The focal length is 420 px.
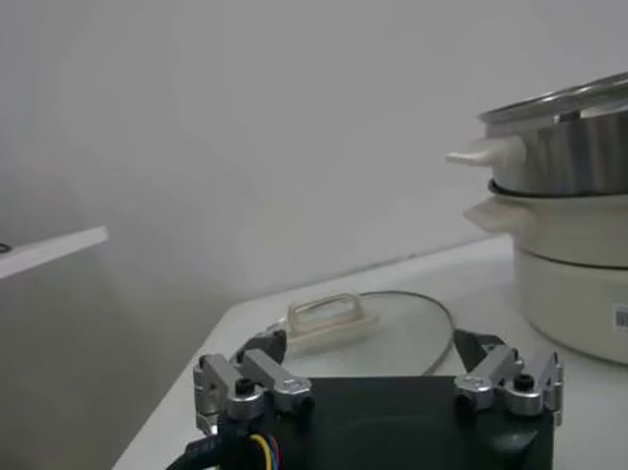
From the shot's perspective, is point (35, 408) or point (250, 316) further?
point (35, 408)

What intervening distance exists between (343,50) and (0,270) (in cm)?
53.9

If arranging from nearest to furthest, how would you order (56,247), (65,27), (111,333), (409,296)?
(56,247) < (409,296) < (65,27) < (111,333)

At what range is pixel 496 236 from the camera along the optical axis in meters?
0.71

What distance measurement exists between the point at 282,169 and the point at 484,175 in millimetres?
348

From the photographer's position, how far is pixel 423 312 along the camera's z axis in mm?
514

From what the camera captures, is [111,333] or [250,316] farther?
[111,333]

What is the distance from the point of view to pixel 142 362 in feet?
2.75

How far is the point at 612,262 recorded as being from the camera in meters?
0.29

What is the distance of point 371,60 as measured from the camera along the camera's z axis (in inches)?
26.53

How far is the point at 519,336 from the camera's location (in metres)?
0.41

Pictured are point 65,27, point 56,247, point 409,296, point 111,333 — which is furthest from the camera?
point 111,333

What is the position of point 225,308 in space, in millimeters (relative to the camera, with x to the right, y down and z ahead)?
(-163, 137, 799)

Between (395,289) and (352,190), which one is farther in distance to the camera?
(352,190)

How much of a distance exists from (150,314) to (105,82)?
411 mm

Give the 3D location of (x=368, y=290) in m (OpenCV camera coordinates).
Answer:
(0.086, 0.086, 0.648)

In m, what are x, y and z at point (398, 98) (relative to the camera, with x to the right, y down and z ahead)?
(0.140, -0.224, 0.685)

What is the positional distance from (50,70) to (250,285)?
0.48m

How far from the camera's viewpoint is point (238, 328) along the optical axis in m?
0.66

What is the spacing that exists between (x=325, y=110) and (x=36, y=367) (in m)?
0.74

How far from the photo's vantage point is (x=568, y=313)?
1.095 feet

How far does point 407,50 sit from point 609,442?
1.963 ft

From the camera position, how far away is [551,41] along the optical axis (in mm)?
646
